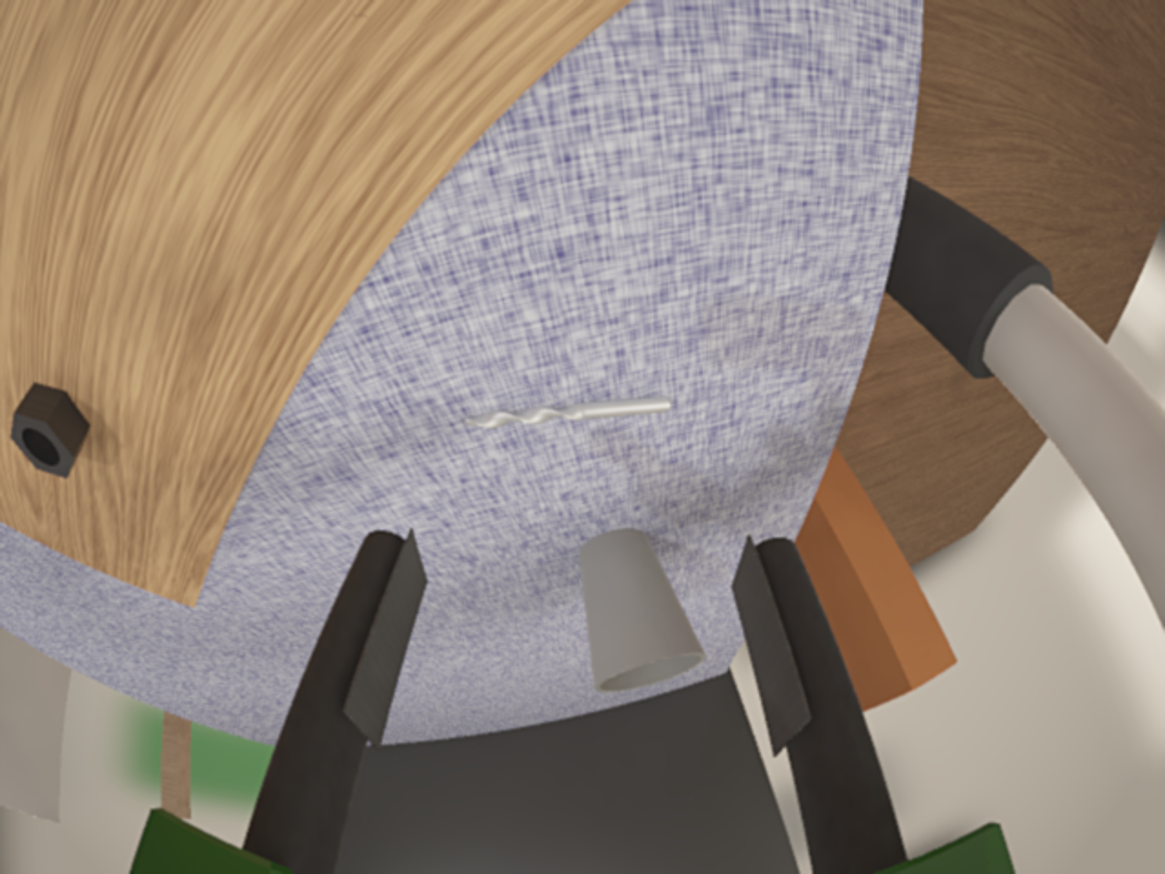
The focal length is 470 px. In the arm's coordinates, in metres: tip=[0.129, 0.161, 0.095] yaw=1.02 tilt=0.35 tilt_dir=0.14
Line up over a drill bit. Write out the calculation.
Drill bit: pixel (574, 412)
Going straight down, the gripper lands at: (519, 305)
Error right in the image ~ 0.019 m
Error up in the image ~ -0.052 m
Image right, in the arm's axes = (cos(yaw), sin(yaw)) = (cos(1.02), sin(1.02)) = (0.523, 0.852)
Image up, in the arm's axes = (-sin(yaw), cos(yaw)) = (-0.852, 0.523)
Move = error right * image right + error up * image up = 0.019 * (0.523, 0.852) + (-0.052) * (-0.852, 0.523) = (0.054, -0.011) m
Target = tip + move = (0.129, 0.161) + (0.054, -0.011) = (0.183, 0.150) m
Distance to move = sqrt(0.054**2 + (-0.011)**2) = 0.055 m
Lined up before moving (within 0.02 m)? 0.055 >= 0.02, so no
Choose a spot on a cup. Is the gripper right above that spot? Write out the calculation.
Cup: pixel (632, 614)
Going straight down, the gripper lands at: (519, 305)
Error right in the image ~ 0.040 m
Error up in the image ~ -0.155 m
Image right, in the arm's axes = (cos(yaw), sin(yaw)) = (cos(1.02), sin(1.02)) = (0.523, 0.852)
Image up, in the arm's axes = (-sin(yaw), cos(yaw)) = (-0.852, 0.523)
Move = error right * image right + error up * image up = 0.040 * (0.523, 0.852) + (-0.155) * (-0.852, 0.523) = (0.153, -0.047) m
Target = tip + move = (0.129, 0.161) + (0.153, -0.047) = (0.282, 0.114) m
Distance to move = sqrt(0.153**2 + (-0.047)**2) = 0.160 m
Lined up (within 0.02 m)? 0.160 >= 0.02, so no
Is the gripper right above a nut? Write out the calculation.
Nut: pixel (55, 425)
Going straight down, the gripper lands at: (519, 305)
Error right in the image ~ -0.211 m
Error up in the image ~ 0.005 m, after correcting for the viewing angle (in raw pixels, the point is below the landing spot)
Image right, in the arm's axes = (cos(yaw), sin(yaw)) = (cos(1.02), sin(1.02)) = (0.523, 0.852)
Image up, in the arm's axes = (-sin(yaw), cos(yaw)) = (-0.852, 0.523)
Move = error right * image right + error up * image up = -0.211 * (0.523, 0.852) + 0.005 * (-0.852, 0.523) = (-0.115, -0.177) m
Target = tip + move = (0.129, 0.161) + (-0.115, -0.177) = (0.014, -0.016) m
Distance to move = sqrt((-0.115)**2 + (-0.177)**2) = 0.211 m
Lined up (within 0.02 m)? 0.211 >= 0.02, so no
